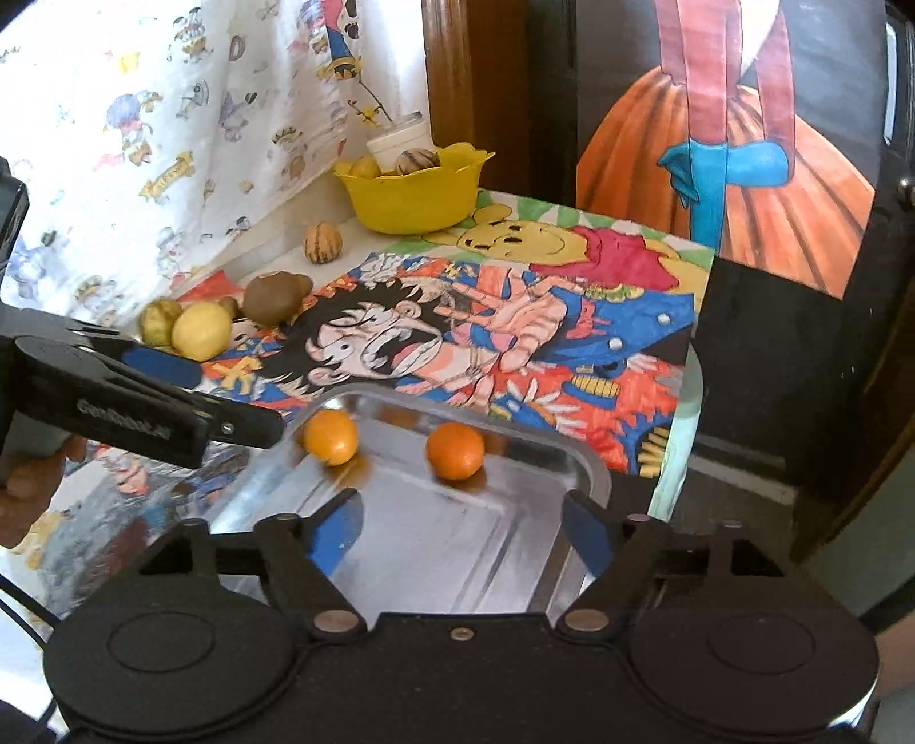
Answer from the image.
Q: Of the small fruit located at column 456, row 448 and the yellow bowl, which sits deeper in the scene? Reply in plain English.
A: Looks like the yellow bowl.
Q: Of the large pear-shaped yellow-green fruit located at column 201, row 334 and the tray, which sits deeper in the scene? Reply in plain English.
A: Looks like the large pear-shaped yellow-green fruit.
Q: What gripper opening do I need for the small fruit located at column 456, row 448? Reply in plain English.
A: 34 mm
